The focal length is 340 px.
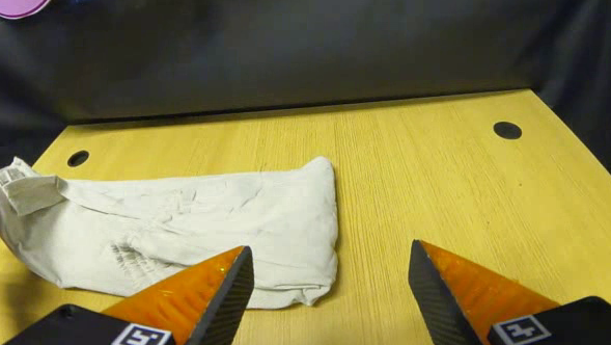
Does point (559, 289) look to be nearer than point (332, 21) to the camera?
Yes

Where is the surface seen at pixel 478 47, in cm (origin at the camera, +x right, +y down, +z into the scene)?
(30.7, -23.9, 48.7)

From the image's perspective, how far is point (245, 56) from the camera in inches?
19.49

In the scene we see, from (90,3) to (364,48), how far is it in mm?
470

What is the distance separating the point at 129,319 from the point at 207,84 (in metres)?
0.51

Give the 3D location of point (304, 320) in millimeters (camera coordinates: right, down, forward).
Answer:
(-3, 181, 322)

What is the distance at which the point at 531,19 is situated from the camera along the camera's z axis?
1.425ft

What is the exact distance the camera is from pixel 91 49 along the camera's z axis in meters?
0.46

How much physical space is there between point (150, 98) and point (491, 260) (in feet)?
2.01

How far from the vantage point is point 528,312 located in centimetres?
8.4

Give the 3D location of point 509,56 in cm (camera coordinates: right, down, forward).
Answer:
(38.6, -23.0, 50.1)

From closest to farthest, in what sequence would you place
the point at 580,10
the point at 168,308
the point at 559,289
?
the point at 168,308
the point at 559,289
the point at 580,10

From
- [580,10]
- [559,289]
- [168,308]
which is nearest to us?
[168,308]

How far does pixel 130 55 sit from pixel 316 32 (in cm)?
32.5

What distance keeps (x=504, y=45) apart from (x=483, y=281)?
1.839 ft

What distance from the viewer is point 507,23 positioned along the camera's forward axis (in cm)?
44.5

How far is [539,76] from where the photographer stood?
530 mm

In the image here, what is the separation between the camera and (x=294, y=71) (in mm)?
520

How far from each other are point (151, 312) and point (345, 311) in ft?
0.89

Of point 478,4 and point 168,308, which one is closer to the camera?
point 168,308

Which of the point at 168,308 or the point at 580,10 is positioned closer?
the point at 168,308

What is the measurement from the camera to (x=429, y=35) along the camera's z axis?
470mm

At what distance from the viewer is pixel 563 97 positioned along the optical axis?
0.53m
